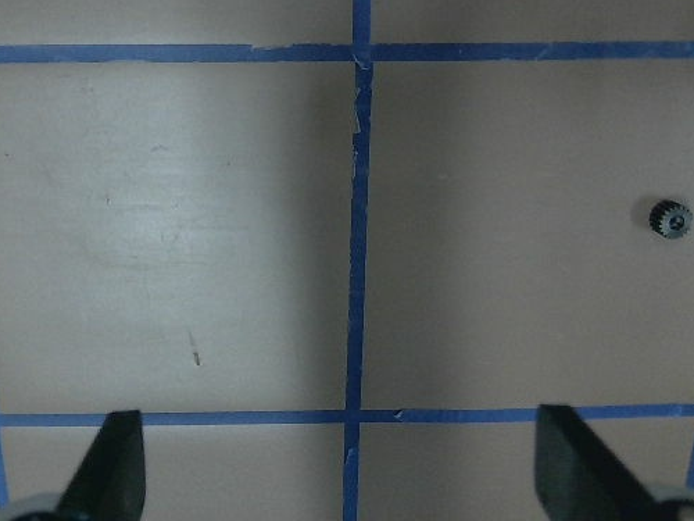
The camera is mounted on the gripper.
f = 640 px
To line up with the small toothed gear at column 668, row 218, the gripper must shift right.
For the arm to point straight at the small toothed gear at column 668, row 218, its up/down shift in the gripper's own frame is 1.4 cm up.
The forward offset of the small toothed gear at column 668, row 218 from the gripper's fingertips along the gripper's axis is 23.4 cm.
